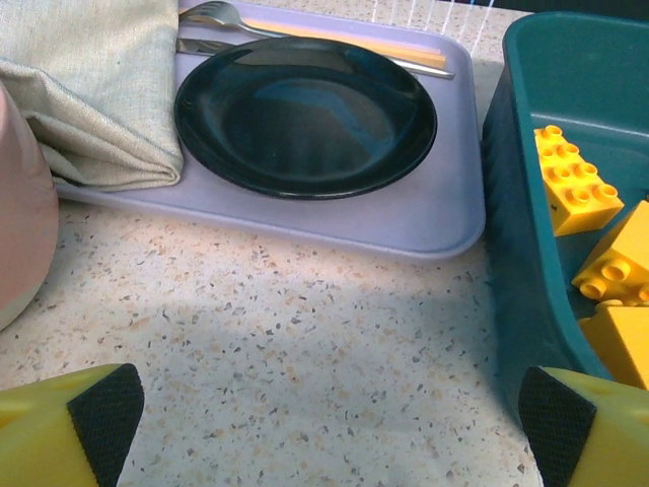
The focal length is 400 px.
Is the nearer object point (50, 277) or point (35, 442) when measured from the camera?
point (35, 442)

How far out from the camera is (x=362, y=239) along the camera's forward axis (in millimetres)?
196

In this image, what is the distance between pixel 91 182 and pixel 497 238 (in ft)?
0.659

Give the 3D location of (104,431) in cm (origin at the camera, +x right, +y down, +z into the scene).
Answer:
(-4.4, 3.8, 7.9)

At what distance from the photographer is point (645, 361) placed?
134 mm

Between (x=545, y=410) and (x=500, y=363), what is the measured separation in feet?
0.265

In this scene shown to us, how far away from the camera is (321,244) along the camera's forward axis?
187mm

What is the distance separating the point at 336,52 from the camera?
26.0 cm

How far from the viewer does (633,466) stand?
6.1 centimetres

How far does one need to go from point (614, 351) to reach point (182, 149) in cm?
21.8

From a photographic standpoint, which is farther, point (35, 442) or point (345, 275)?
point (345, 275)

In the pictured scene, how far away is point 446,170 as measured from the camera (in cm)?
23.2

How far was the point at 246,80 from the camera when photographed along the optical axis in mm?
244

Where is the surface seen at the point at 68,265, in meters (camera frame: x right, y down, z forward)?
(-0.117, 0.010, 0.179)

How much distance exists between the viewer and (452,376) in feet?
0.526

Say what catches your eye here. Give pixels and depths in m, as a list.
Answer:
- black round pan (304, 117): 0.239 m
- lavender tray (406, 218): 0.205 m
- folded cloth (96, 86): 0.232 m
- fork (218, 15): 0.302 m

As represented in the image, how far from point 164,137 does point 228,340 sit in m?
0.116

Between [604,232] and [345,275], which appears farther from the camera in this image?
[604,232]
